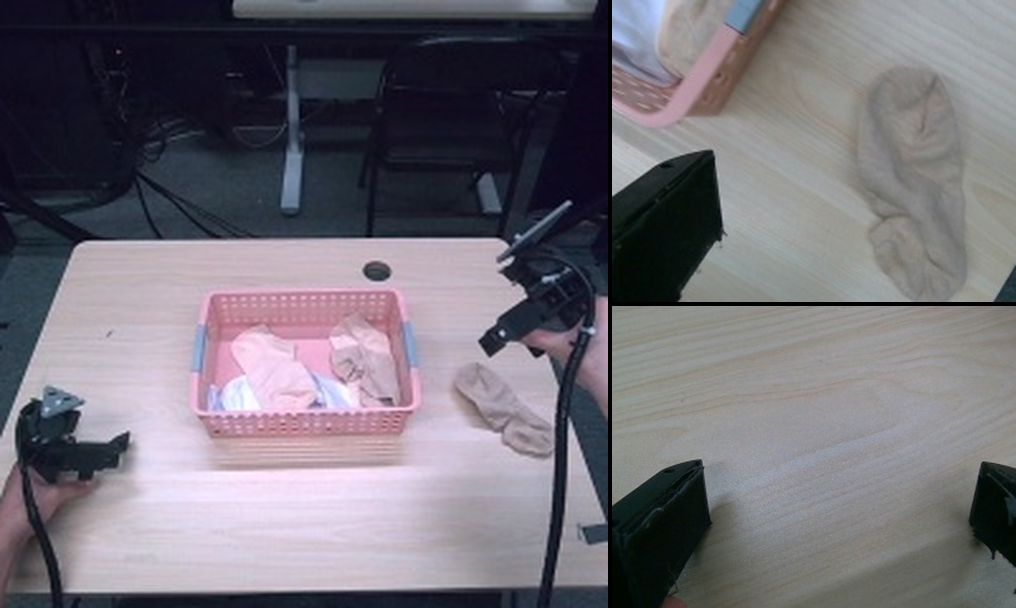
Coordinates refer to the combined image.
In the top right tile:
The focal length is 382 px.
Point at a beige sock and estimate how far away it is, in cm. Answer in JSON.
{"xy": [911, 180], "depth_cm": 27.7}
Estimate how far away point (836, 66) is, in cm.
27.6
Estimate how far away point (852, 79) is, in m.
0.276
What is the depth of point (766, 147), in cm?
27.5
